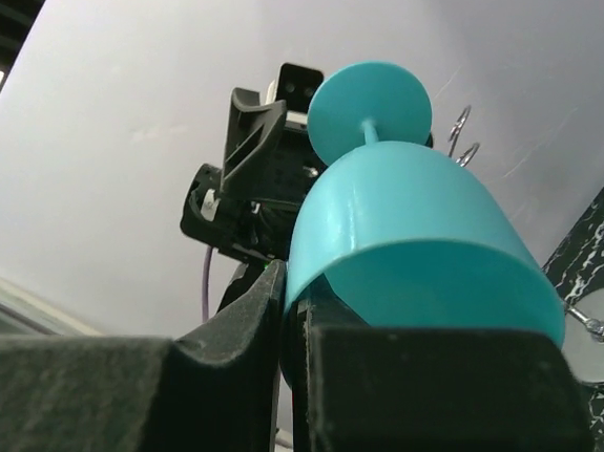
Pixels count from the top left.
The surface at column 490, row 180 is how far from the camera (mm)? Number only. 713
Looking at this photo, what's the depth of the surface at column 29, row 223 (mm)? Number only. 739
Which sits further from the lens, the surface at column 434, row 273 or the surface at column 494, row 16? surface at column 494, row 16
